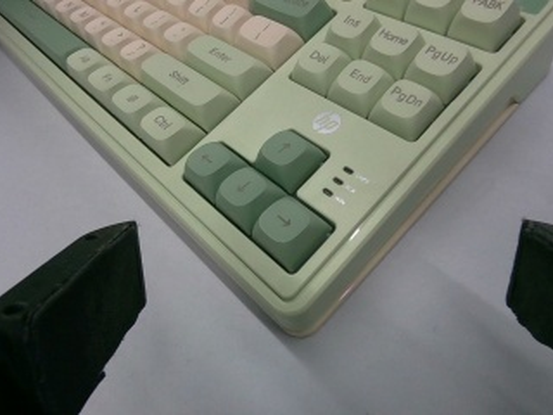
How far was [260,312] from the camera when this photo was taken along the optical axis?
127mm

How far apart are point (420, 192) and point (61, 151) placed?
17.2 cm

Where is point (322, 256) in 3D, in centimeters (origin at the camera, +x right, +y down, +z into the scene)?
(1.3, 1.4, 10.8)

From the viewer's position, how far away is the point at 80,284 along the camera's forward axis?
6.9 cm

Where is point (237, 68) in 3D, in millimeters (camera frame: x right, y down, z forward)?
(-15, -55, 148)

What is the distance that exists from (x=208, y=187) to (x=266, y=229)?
0.03 meters

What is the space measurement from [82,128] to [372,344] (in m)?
0.17

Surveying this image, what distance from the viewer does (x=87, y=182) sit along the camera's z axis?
17.6 cm

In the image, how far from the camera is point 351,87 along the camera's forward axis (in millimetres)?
129

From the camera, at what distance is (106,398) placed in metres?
0.12

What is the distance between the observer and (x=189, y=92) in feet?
0.49

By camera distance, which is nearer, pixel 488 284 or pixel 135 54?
pixel 488 284

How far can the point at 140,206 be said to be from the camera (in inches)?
6.36

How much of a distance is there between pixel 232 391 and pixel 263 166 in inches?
2.81

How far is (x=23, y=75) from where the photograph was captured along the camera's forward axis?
0.24 metres

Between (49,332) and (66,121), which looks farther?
(66,121)

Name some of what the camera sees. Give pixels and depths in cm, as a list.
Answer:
- dark green arrow keys (258, 185): 11.8 cm

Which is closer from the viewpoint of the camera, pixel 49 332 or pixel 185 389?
pixel 49 332
